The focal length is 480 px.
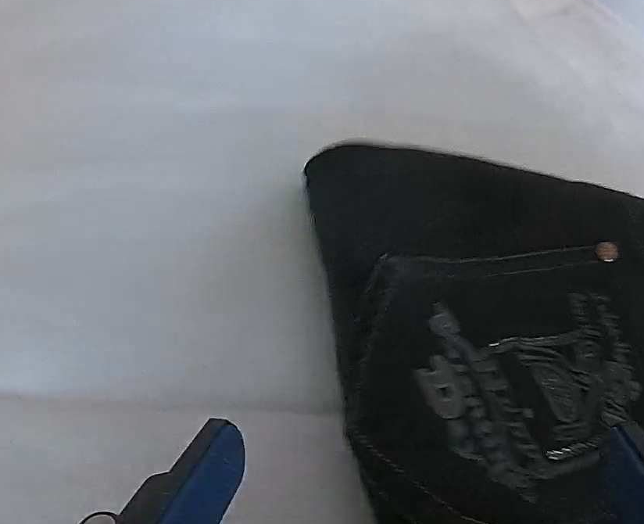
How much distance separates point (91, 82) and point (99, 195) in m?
0.136

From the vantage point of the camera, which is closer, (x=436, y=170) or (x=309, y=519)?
(x=309, y=519)

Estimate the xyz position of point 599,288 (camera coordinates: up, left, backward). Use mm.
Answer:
(-12, -139, -215)

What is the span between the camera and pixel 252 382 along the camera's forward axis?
180 mm

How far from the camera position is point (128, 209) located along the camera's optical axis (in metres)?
0.232

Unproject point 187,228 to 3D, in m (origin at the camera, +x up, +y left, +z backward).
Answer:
(0.017, 0.066, -0.229)

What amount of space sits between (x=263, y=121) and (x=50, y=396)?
20.6cm

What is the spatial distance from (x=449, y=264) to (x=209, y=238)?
0.113 metres

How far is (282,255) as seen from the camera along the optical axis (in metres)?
0.226

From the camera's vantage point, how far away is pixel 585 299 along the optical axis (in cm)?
20.9

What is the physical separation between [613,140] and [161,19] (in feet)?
1.457

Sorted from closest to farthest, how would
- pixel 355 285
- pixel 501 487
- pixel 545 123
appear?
pixel 501 487 → pixel 355 285 → pixel 545 123

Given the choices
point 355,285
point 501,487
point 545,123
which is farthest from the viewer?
point 545,123

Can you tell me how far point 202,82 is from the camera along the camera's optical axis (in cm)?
32.5

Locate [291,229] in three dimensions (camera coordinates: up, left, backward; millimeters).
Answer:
(16, 15, -238)

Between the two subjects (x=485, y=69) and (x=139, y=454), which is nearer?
(x=139, y=454)

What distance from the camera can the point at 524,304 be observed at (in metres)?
0.203

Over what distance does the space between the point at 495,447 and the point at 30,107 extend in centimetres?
35.0

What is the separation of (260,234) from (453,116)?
19.5 centimetres

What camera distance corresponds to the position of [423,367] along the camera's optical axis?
0.582ft

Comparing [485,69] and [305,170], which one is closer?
[305,170]

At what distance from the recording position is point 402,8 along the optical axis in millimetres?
514

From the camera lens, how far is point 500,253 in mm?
222
